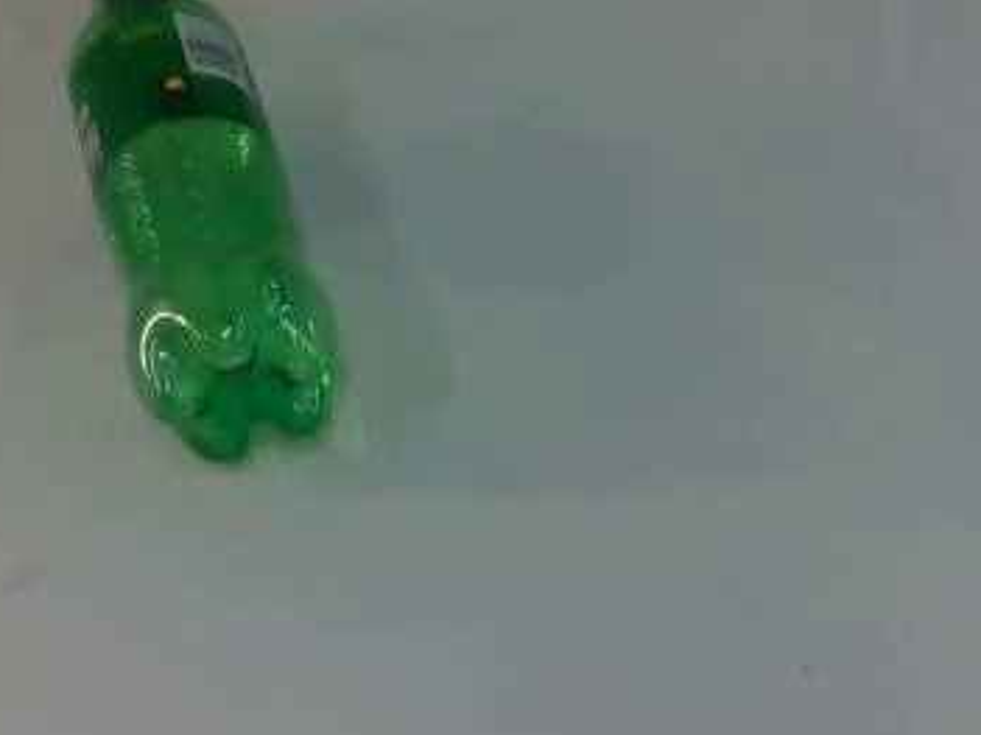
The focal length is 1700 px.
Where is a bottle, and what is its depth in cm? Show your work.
Pixel: (194, 280)
Edge pixels: (100, 213), (280, 161)
Apparent size = sqrt((280 - 100)^2 + (213 - 161)^2) = 187 px
True size: about 5.7 cm
Depth = focal length * true size / apparent size = 1700 * 5.7 / 187 = 51.8 cm
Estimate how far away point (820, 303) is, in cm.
55.0
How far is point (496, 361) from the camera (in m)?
0.539
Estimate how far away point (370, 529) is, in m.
0.498
